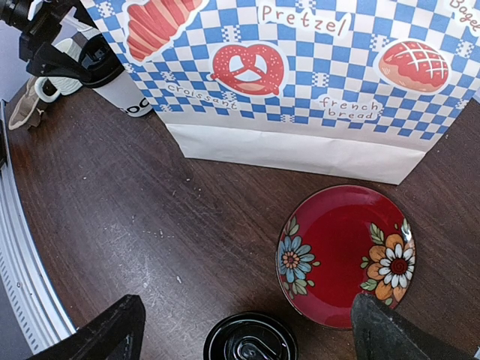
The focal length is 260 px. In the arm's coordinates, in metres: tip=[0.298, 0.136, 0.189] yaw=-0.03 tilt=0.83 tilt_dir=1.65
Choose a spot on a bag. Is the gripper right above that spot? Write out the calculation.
Bag: at (339, 88)
Spot straight below the gripper: (268, 294)
Gap right in the picture ≈ 0.065 m
Gap up in the picture ≈ 0.136 m
Picture right, in the arm's axes = (cos(yaw), sin(yaw)) = (cos(-0.03), sin(-0.03)) = (1.000, -0.030)
Picture up, in the arm's axes = (-sin(yaw), cos(yaw)) = (0.030, 1.000)
Move = gap right × picture right + gap up × picture up = 0.065 × (1.000, -0.030) + 0.136 × (0.030, 1.000) = (0.069, 0.134) m
Target = tip + move = (0.298, 0.136) + (0.069, 0.134) = (0.367, 0.270) m
Distance to move = √(0.069² + 0.134²) = 0.151 m
Lined up (within 0.02 m)? 0.151 ≥ 0.02, so no
